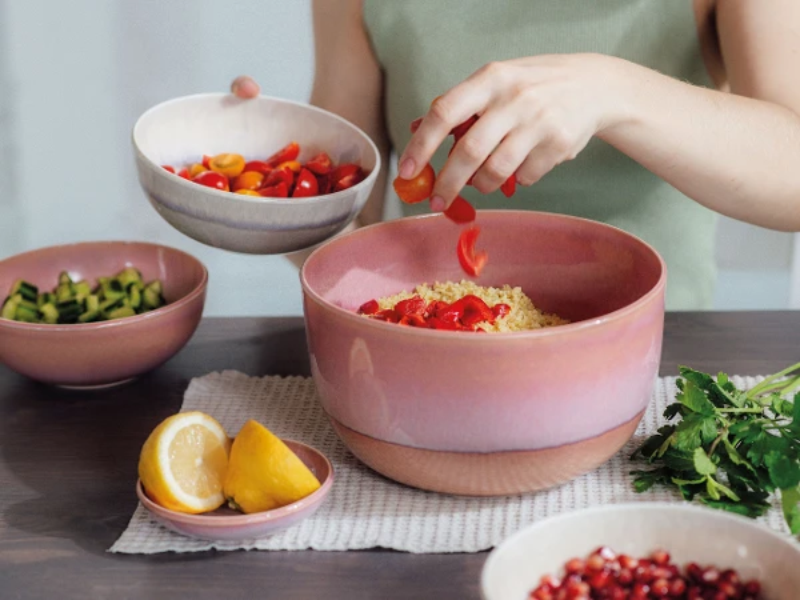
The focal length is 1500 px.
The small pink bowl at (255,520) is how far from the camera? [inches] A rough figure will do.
33 inches
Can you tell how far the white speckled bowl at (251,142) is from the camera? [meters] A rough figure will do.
1.15 meters
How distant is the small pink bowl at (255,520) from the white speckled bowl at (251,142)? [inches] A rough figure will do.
15 inches
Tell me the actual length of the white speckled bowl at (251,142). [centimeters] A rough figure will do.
17 centimeters
